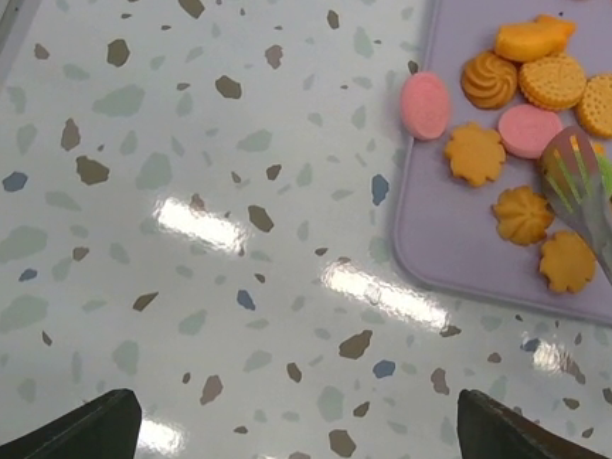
> Someone wants to drag the lilac tray @ (459, 235) to the cookie @ (554, 82). Do they drag it right or left in the picture?
right
> The cookie @ (554, 82) won't move. To reach it, does the lilac tray @ (459, 235) go up or down in the image?
up
> With an aperture of 0.74 in, is the gripper too narrow for the cookie @ (554, 82)?
Yes
